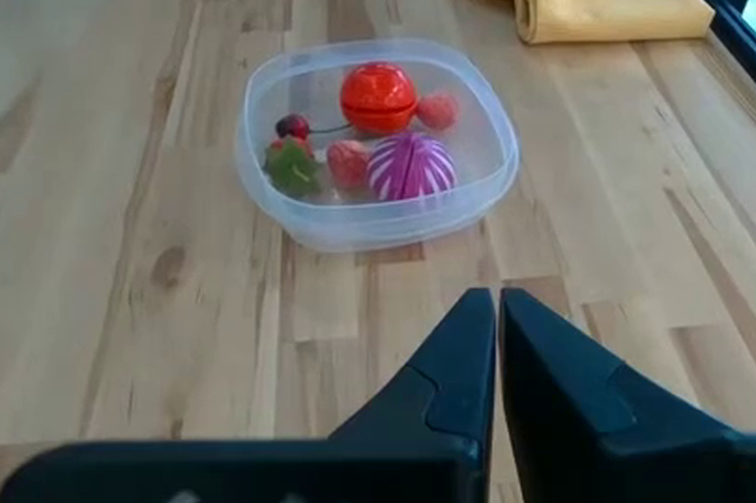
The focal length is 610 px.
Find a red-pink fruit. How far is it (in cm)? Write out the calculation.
Location: (347, 150)
Opposite edges: (348, 141), (348, 187)
Apparent span = 187 - 141 = 46 px
Actual span ≈ 3.1 cm
Distance = focal length · actual span / apparent span = 610 · 3.1 / 46 = 41.1 cm
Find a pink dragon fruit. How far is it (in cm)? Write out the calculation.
Location: (408, 171)
Opposite edges: (367, 173), (448, 157)
Apparent span = √((448 - 367)² + (173 - 157)²) = 83 px
Actual span ≈ 5.2 cm
Distance = focal length · actual span / apparent span = 610 · 5.2 / 83 = 38.2 cm
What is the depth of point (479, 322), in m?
0.089
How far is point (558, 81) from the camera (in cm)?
51.9
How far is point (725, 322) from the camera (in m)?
0.359
